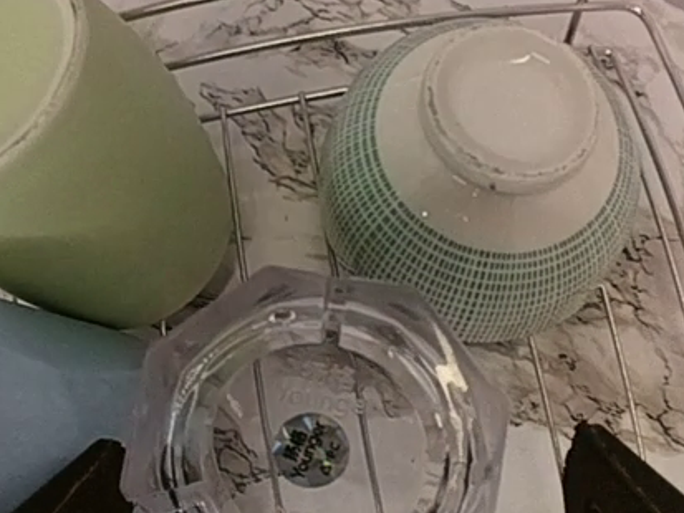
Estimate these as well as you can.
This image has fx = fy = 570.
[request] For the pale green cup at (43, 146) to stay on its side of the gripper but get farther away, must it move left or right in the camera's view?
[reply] Left.
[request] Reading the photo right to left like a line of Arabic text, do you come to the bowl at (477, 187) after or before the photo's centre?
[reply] Before.
